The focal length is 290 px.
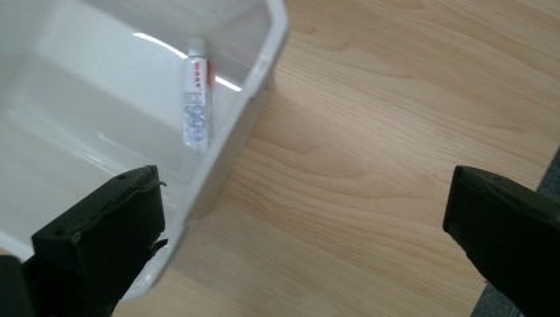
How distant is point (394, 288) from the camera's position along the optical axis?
26.6 cm

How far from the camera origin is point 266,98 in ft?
0.849

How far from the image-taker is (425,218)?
26.4 centimetres

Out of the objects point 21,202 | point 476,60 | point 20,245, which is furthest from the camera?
point 476,60

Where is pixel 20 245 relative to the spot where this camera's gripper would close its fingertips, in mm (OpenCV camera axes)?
(-139, 37, 31)

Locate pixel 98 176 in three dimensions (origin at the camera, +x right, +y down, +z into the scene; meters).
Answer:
(-0.169, 0.017, 0.267)

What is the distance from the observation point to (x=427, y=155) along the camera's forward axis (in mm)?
263

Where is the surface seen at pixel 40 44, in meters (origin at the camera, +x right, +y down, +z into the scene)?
(-0.225, -0.107, 0.269)

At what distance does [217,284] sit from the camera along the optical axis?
0.884 ft

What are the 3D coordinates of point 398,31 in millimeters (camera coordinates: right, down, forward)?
(109, -116, 261)

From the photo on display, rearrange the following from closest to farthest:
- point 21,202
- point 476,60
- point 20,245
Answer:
1. point 20,245
2. point 21,202
3. point 476,60

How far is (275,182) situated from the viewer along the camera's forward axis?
10.48 inches

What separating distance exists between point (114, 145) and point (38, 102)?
0.272ft

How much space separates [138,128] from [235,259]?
15.3 cm

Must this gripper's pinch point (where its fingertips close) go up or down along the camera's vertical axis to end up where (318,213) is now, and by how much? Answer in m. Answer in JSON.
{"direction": "down", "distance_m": 0.044}

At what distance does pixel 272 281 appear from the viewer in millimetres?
268

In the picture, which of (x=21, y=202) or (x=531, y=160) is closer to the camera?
(x=21, y=202)

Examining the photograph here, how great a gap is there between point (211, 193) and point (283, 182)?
0.213ft

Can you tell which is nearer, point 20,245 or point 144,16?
point 20,245

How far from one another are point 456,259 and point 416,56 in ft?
0.627

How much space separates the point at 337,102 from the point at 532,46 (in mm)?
184

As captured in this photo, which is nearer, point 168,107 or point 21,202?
point 21,202

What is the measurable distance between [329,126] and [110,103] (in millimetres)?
206

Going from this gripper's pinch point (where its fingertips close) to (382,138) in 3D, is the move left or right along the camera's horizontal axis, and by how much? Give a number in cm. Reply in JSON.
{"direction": "right", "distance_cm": 8.6}

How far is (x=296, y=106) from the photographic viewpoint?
264 millimetres

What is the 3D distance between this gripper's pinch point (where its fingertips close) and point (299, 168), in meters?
0.153

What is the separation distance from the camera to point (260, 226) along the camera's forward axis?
26.7 centimetres
